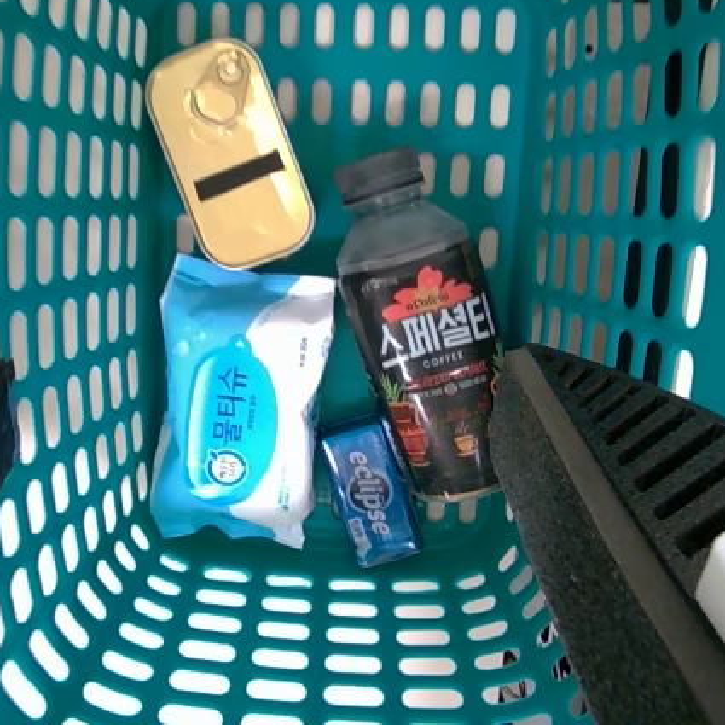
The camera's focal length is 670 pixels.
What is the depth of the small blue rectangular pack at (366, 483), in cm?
36.9
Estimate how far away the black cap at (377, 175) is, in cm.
30.4
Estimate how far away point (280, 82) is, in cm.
34.6
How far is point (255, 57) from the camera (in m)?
0.295
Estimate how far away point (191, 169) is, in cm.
30.9
